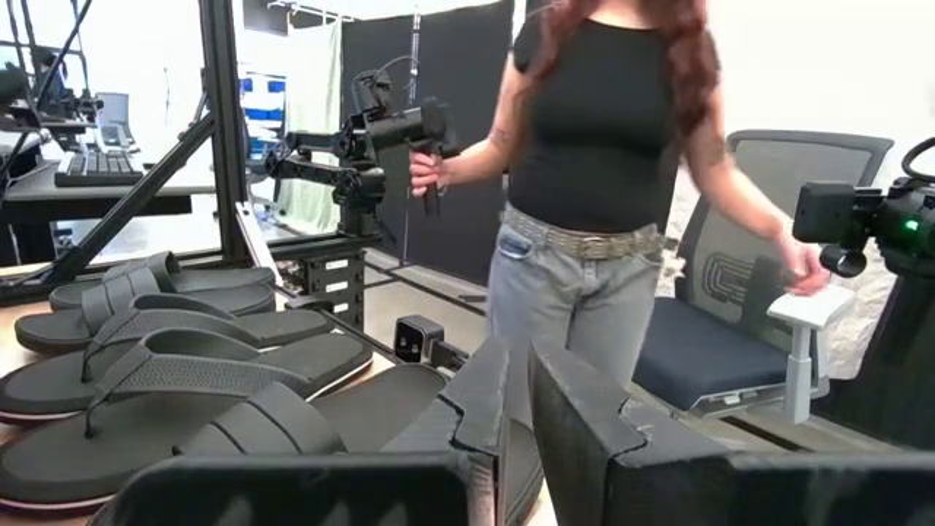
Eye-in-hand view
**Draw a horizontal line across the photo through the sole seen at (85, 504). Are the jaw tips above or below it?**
above

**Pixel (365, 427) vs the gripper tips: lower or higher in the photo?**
lower

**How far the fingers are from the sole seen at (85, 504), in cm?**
32.8 centimetres

